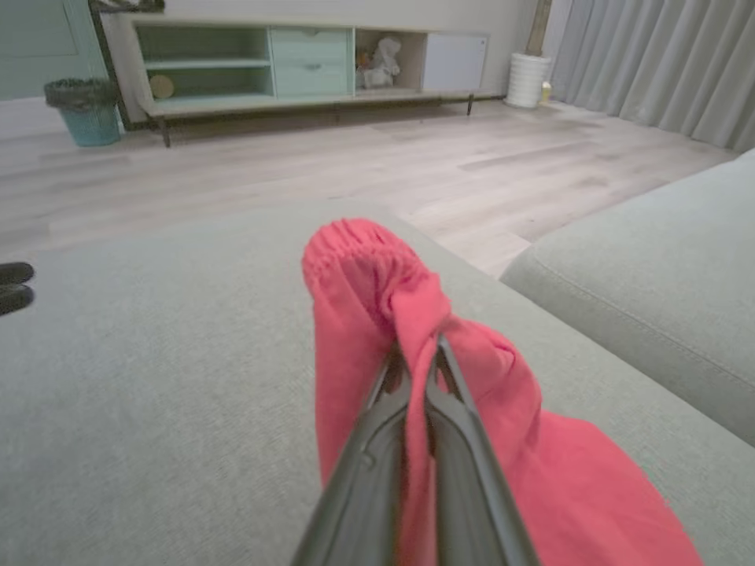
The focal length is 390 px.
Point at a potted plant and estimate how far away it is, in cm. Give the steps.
Location: (81, 97)
Edge pixels: (80, 78), (84, 146)
Apparent size = sqrt((84 - 80)^2 + (146 - 78)^2) = 68 px
True size ≈ 27.2 cm
Distance = focal length * true size / apparent size = 390 * 27.2 / 68 = 156.0 cm
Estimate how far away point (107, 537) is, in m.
0.19
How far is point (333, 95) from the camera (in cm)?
202.0
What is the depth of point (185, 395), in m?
0.26
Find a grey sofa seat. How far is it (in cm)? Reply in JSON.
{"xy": [738, 280], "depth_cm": 47.0}
